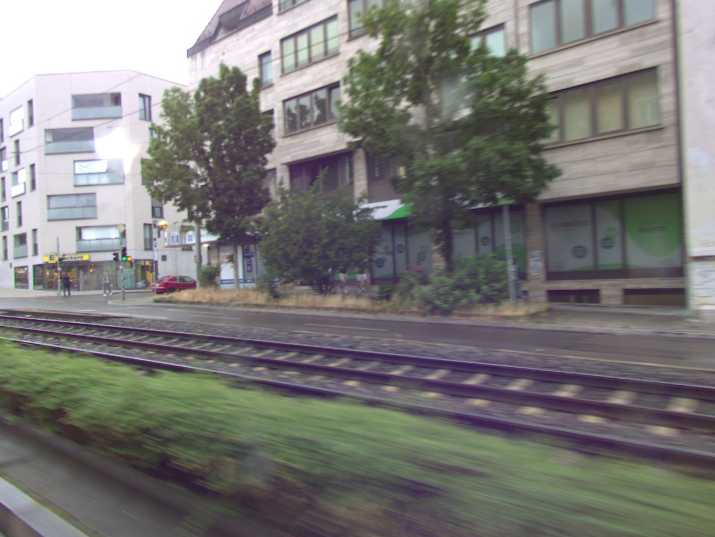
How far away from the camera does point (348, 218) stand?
20605 mm

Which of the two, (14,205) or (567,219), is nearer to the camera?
(567,219)

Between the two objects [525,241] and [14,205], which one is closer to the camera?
[525,241]

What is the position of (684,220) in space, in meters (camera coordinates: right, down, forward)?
(10.27, -1.48, 17.77)

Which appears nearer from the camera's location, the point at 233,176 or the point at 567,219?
the point at 567,219

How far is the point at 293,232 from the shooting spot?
66.4ft

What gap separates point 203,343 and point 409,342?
4.78 meters

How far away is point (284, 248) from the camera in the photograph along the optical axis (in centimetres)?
2056

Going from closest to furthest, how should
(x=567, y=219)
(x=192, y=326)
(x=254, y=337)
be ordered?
(x=254, y=337) < (x=192, y=326) < (x=567, y=219)

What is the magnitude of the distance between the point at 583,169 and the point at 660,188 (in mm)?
2471

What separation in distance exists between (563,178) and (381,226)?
6.31 meters

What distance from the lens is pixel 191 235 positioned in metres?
32.0

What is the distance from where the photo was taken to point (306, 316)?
19976 mm

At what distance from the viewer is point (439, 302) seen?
1653 cm

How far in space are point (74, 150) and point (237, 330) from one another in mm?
40869

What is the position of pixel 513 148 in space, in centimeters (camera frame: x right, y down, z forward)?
(434, -325, 1538)

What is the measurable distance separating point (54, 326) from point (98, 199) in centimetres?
3322

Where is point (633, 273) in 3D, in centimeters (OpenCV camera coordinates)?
(921, 15, 1878)

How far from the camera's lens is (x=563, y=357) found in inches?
346

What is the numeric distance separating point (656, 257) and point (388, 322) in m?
9.06

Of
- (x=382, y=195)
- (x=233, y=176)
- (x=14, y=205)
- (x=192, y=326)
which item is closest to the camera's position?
(x=192, y=326)

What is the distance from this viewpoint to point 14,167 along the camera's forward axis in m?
49.2

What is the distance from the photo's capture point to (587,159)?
18.2 meters
